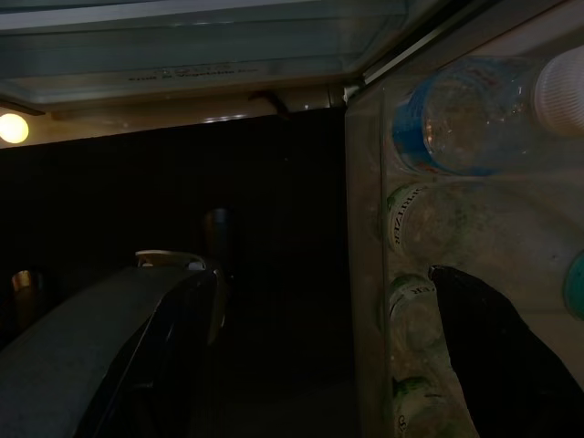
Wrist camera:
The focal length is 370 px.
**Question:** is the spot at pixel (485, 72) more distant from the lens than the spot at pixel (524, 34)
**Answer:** no

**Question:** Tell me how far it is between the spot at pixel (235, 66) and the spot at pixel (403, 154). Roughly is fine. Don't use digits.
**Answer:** thirty centimetres

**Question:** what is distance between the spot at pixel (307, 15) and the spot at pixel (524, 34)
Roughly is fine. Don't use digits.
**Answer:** nineteen centimetres

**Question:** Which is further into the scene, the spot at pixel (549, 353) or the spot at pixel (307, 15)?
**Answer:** the spot at pixel (307, 15)

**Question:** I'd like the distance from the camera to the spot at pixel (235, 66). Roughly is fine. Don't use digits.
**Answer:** forty-five centimetres

